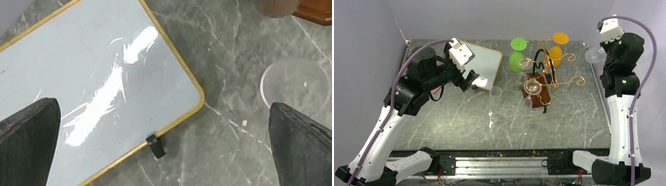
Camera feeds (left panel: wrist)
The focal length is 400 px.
In 3D, how far are the fingertips from the white framed board at <72, 82> (mm)? Tell me briefly.
The white framed board at <72, 82> lies roughly 387 millimetres from the fingertips.
